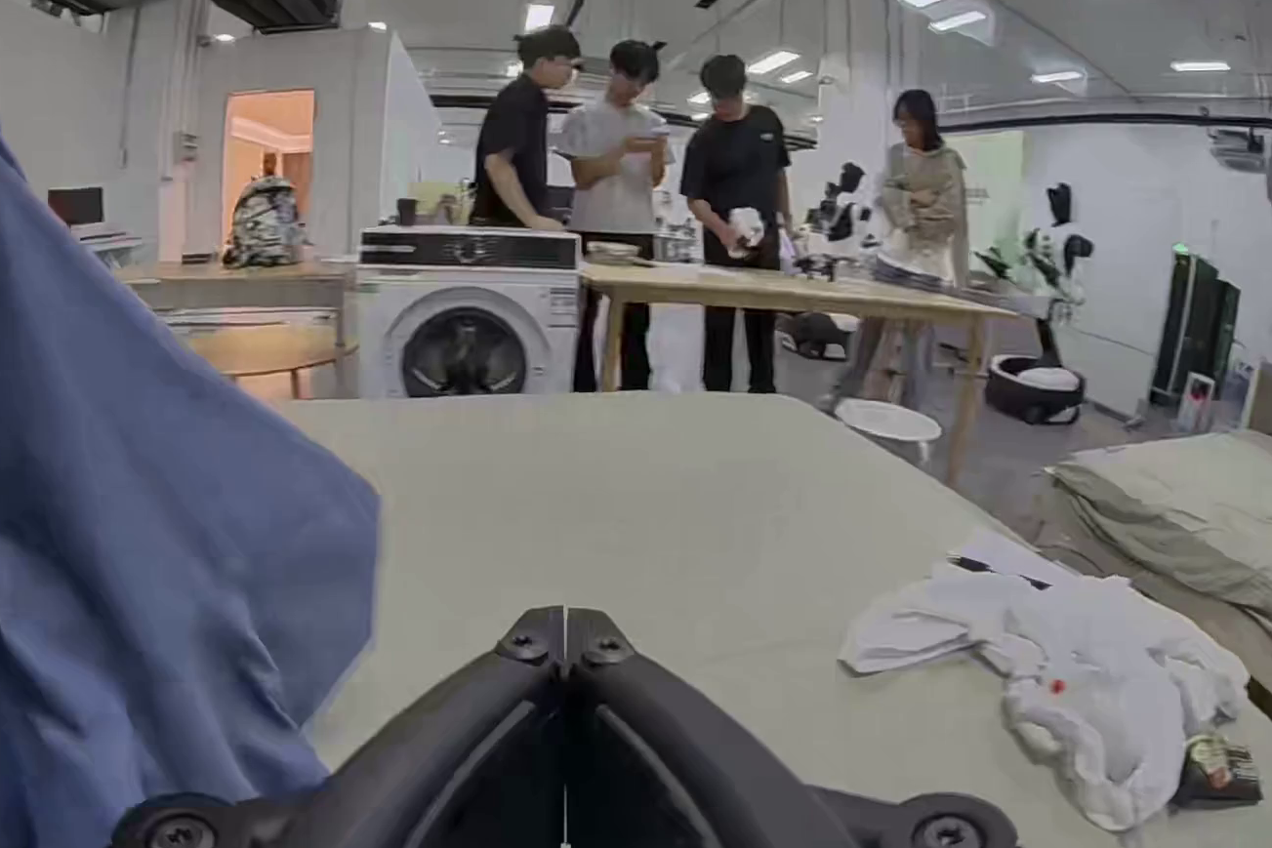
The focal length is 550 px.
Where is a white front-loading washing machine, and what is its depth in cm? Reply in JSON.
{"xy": [456, 309], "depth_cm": 143.6}
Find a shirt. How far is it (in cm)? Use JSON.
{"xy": [618, 206], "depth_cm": 222.4}
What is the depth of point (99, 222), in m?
4.156
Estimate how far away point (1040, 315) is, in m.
2.740
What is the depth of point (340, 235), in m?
5.865
